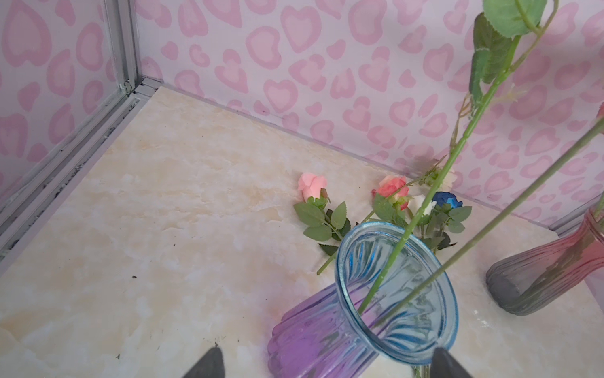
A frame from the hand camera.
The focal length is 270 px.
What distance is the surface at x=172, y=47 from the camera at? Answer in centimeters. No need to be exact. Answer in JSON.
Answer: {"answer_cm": 57}
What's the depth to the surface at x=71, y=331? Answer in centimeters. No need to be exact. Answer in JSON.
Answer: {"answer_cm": 30}
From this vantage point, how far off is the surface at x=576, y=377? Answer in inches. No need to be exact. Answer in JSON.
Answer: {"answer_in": 18}
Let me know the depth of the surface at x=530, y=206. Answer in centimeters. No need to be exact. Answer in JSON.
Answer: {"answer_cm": 74}
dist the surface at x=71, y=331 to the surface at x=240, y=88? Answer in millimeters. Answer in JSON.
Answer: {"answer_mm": 472}
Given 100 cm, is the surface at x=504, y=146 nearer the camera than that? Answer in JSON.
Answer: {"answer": true}
